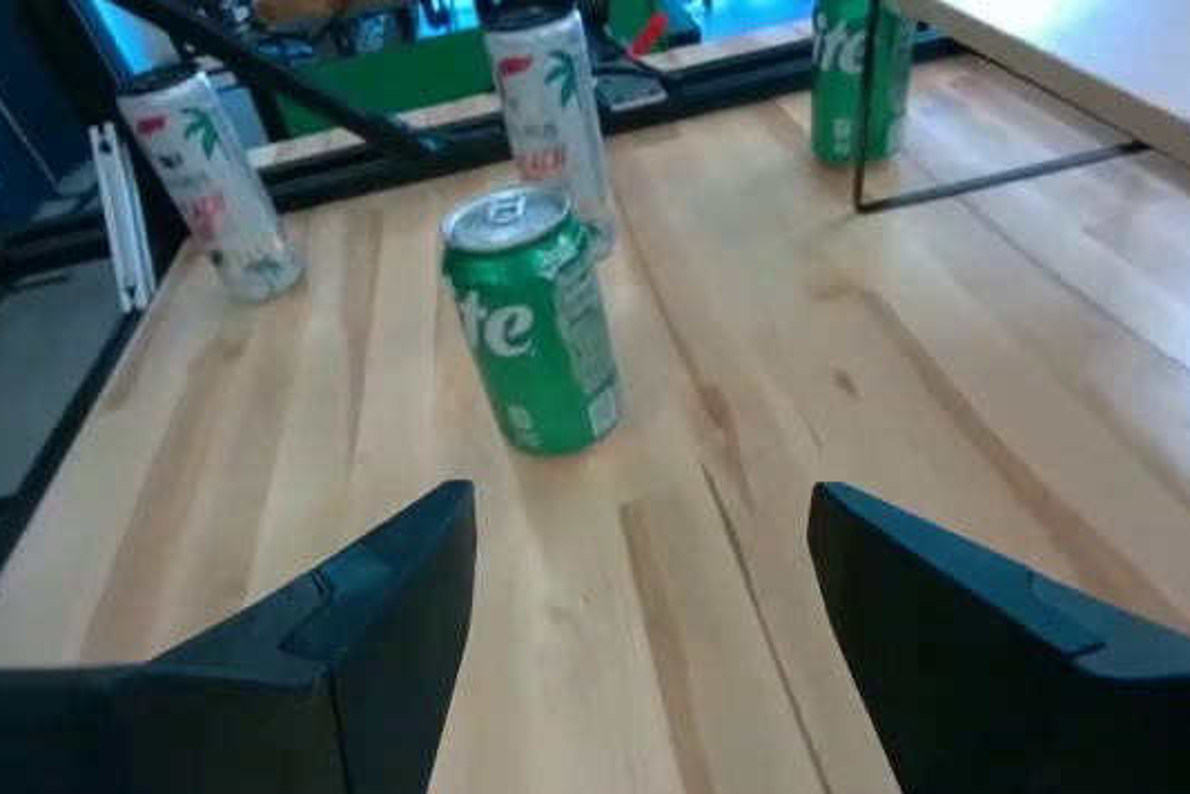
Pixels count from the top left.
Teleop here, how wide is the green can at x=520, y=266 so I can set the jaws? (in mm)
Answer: 60 mm
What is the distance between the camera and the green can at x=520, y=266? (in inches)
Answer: 11.4 in
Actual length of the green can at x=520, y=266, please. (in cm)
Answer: 12.5 cm
